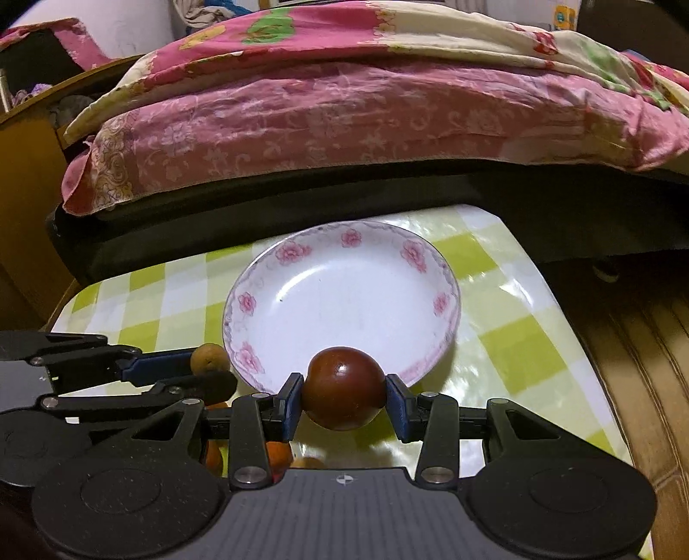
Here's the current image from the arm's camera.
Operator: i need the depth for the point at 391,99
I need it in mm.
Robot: 265 mm.
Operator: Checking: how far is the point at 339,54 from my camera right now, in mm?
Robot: 256 mm.
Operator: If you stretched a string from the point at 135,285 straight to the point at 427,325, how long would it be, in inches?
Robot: 12.9 in.
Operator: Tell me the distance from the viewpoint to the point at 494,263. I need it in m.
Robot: 0.276 m.
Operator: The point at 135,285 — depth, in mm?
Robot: 321 mm.
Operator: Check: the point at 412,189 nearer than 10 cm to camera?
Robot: No.
